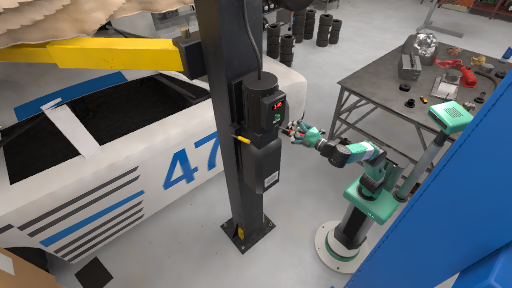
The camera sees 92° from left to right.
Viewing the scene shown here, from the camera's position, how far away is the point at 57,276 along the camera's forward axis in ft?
7.085

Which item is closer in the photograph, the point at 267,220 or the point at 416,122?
the point at 416,122

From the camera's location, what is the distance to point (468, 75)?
231.1 centimetres

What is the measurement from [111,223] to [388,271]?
215.1cm

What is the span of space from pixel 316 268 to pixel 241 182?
112.7 centimetres

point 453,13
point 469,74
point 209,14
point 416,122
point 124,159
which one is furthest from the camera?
point 453,13

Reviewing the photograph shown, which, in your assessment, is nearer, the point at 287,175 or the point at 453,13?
the point at 287,175

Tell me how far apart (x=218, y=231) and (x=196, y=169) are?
0.644m

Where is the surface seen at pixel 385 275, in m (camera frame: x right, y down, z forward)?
(0.460, 0.467, 0.881)

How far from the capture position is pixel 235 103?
1.214 meters

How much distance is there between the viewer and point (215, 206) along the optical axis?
2612 mm

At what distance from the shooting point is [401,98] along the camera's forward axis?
86.88 inches

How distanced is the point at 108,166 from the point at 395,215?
2642mm

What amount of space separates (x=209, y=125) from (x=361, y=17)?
6.059m

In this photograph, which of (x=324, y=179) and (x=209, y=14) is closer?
(x=209, y=14)

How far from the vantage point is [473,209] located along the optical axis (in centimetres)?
52.9

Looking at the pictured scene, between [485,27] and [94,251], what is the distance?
28.014 feet

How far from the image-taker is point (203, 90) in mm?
2490

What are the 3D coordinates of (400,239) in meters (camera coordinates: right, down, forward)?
(0.430, 0.284, 0.739)

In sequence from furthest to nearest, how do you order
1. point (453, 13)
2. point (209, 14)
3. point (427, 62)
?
point (453, 13) → point (427, 62) → point (209, 14)

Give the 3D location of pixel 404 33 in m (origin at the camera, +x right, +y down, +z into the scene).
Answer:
(3.378, -2.514, 5.649)

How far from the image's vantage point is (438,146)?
3.936ft

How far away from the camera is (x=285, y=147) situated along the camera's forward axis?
319.6cm
